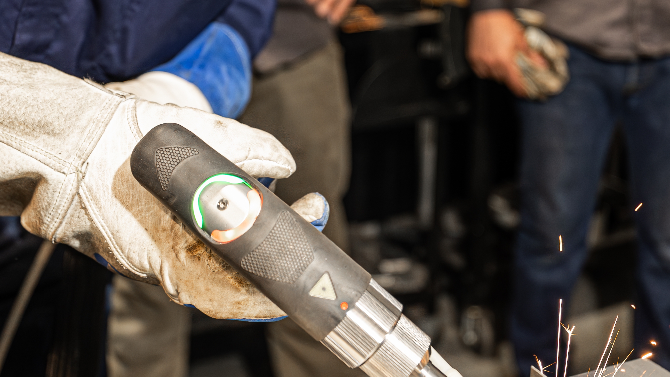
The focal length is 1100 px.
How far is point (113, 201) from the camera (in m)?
0.735
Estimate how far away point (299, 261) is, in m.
0.654
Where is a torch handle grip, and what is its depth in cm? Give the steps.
Location: (266, 238)
Edges: (142, 139), (348, 309)
Size in the image = √((348 - 142)² + (309 - 139)²) = 267 px
Real size ≈ 15.9 cm
Distance from the camera = focal length · real size / size in the image = 1100 · 15.9 / 267 = 65.5 cm
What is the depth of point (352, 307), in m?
0.656
